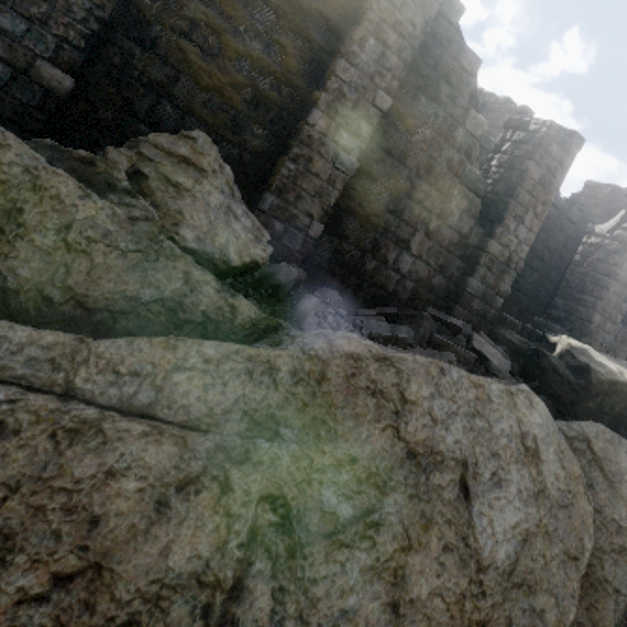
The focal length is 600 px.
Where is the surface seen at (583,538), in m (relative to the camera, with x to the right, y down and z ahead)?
(3.51, 2.82, 8.18)

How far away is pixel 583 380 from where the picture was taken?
35.6ft

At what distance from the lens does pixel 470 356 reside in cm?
1085

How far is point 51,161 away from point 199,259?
6.57 ft

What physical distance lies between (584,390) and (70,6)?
33.7 feet

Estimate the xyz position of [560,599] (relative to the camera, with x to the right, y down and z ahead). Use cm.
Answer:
(299, 334, 773)

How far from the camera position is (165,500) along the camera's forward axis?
232 inches

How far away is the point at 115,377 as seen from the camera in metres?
5.97

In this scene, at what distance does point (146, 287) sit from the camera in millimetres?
6918

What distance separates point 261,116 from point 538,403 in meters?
6.19

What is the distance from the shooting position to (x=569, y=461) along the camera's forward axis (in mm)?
8369

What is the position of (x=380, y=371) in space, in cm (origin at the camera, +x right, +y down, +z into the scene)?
(82, 63, 729)

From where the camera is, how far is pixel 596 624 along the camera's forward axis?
8.71 m

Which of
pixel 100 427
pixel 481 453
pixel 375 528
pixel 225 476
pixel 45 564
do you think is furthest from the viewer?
pixel 481 453

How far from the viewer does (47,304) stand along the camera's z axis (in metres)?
6.48

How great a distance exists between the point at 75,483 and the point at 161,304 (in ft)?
7.07

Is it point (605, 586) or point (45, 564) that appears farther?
point (605, 586)

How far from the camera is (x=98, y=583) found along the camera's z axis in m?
5.48

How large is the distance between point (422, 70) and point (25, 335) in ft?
28.2

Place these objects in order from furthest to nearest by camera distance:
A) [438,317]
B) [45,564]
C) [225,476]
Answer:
[438,317] > [225,476] > [45,564]

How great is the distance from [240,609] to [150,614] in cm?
77

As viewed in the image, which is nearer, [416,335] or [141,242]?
[141,242]
